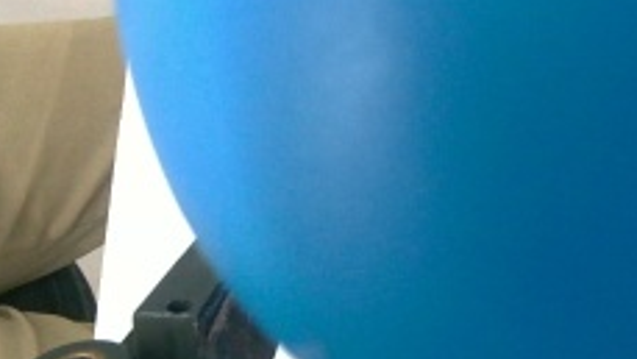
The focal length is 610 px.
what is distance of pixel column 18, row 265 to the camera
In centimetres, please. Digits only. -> 42.3
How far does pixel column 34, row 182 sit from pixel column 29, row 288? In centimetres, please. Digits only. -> 9.3
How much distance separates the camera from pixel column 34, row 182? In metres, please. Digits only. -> 0.398
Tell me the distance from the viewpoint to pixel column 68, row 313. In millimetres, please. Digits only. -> 443
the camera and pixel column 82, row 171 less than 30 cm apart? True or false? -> False.
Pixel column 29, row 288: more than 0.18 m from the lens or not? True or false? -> True.
